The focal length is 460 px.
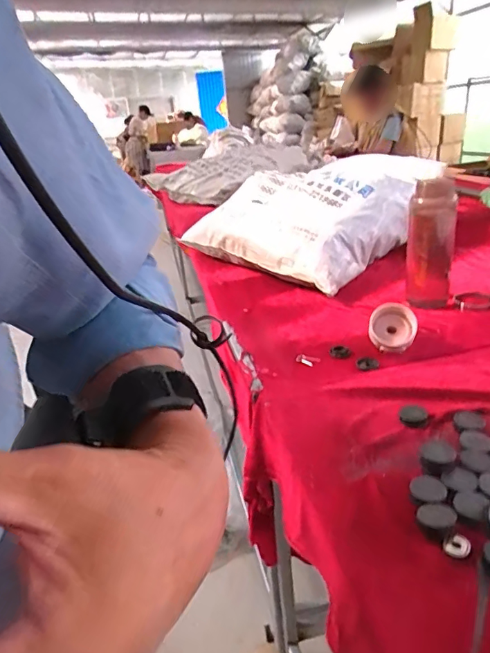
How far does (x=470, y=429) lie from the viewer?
0.52 meters

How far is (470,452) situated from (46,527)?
46.3cm

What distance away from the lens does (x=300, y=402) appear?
61.1 centimetres

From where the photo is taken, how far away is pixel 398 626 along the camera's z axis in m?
0.35

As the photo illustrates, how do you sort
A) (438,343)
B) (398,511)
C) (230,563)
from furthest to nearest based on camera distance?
(230,563)
(438,343)
(398,511)

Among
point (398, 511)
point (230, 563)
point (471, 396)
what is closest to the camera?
point (398, 511)

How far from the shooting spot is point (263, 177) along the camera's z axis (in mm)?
1148

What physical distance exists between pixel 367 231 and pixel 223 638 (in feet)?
3.25

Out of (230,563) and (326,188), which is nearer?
(326,188)

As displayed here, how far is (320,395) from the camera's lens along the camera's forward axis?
2.047 feet

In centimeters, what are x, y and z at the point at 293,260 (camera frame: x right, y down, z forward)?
(10.4, -14.0, 96.8)

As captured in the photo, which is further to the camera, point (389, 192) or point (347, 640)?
point (389, 192)

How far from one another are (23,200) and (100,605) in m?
0.13

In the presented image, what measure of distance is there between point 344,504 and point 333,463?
0.06 metres

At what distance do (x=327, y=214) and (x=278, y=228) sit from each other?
0.12 m

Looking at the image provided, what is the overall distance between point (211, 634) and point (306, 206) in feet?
3.36

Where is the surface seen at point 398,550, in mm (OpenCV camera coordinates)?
(133, 195, 396)

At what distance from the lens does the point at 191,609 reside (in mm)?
1131

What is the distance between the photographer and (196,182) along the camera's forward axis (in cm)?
223.8

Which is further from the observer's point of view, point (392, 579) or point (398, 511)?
point (398, 511)

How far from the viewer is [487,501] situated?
0.42m

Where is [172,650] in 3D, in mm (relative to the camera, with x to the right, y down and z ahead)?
(-164, 737, 1035)

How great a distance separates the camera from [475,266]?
3.403 ft
